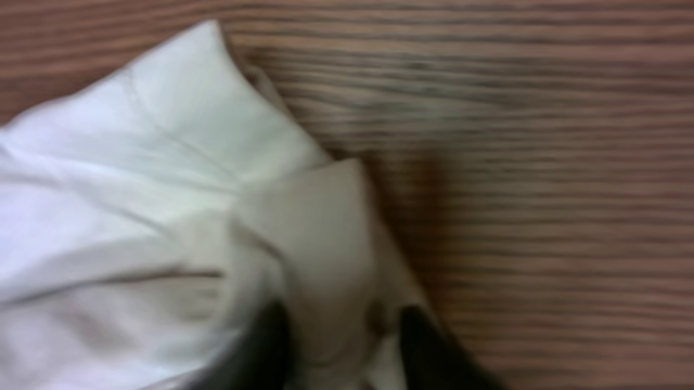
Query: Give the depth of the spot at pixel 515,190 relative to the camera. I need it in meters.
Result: about 0.103 meters
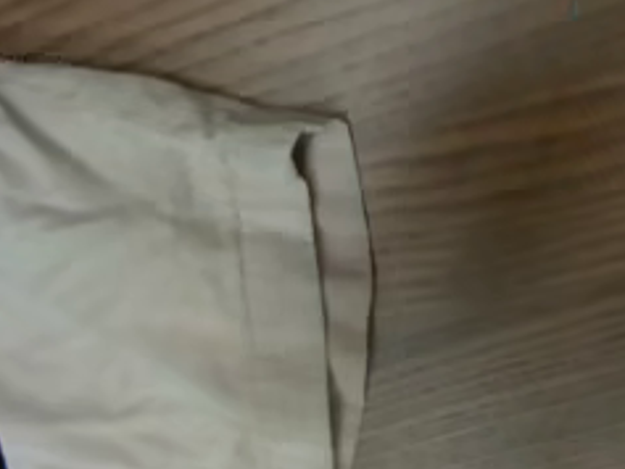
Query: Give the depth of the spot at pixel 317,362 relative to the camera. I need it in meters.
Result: about 0.331 meters
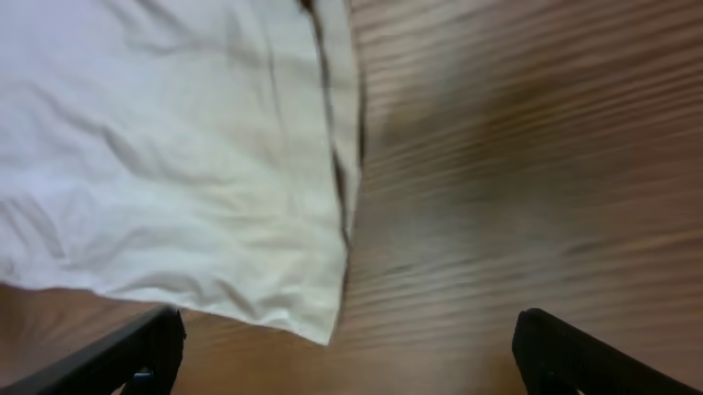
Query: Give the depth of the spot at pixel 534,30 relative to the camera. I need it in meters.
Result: about 0.164 meters
